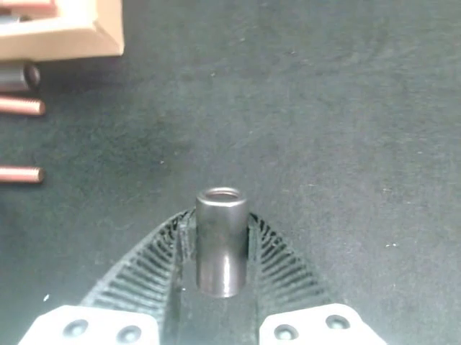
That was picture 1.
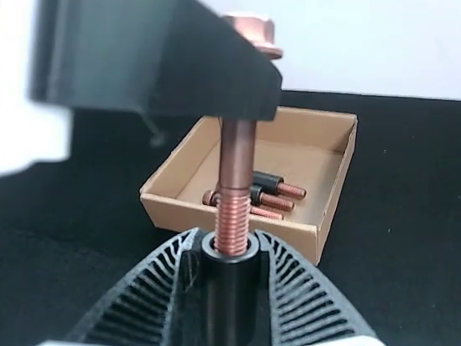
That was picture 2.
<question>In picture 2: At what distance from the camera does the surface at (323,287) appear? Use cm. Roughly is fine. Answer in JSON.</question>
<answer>{"answer_cm": 10}</answer>
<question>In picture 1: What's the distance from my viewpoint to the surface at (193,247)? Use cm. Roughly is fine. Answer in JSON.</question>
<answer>{"answer_cm": 12}</answer>
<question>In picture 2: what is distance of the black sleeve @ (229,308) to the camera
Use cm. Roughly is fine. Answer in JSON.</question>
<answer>{"answer_cm": 12}</answer>
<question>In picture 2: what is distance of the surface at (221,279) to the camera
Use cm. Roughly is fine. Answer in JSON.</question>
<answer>{"answer_cm": 12}</answer>
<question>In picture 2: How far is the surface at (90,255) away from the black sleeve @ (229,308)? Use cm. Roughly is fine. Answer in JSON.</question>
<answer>{"answer_cm": 25}</answer>
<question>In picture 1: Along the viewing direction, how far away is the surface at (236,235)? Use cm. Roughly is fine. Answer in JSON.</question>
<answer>{"answer_cm": 12}</answer>
